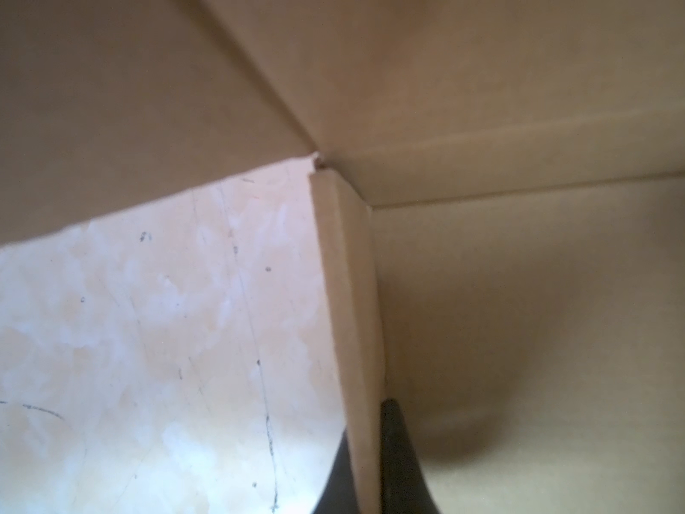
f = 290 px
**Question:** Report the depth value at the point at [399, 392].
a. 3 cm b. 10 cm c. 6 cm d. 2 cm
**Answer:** b.

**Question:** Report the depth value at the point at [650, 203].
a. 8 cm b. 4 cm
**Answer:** a.

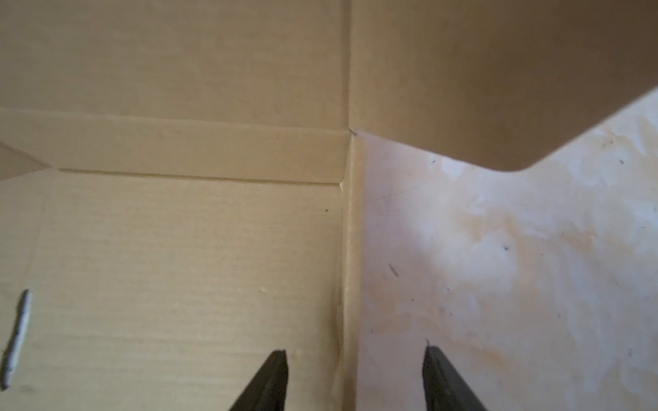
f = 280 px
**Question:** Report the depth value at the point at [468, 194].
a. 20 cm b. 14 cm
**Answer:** b.

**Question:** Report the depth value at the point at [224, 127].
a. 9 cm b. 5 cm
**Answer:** a.

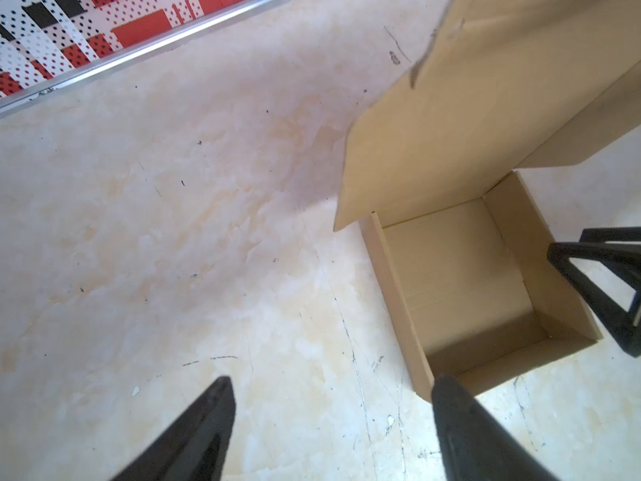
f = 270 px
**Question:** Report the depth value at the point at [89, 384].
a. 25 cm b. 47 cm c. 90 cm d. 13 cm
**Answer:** a.

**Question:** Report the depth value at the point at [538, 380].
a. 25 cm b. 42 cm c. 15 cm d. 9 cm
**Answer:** a.

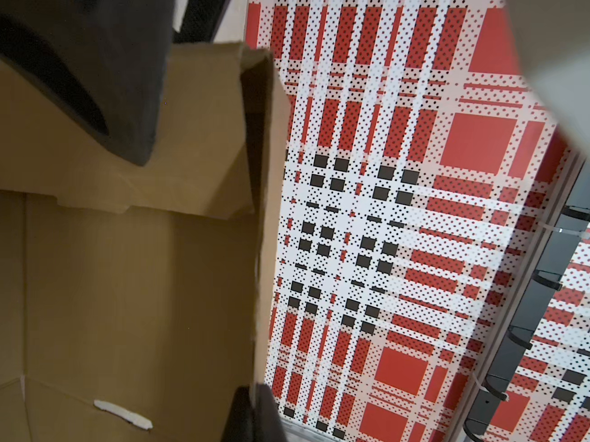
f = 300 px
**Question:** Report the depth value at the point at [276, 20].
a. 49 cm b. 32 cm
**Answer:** a.

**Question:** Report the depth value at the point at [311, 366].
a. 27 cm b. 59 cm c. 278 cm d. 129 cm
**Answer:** b.

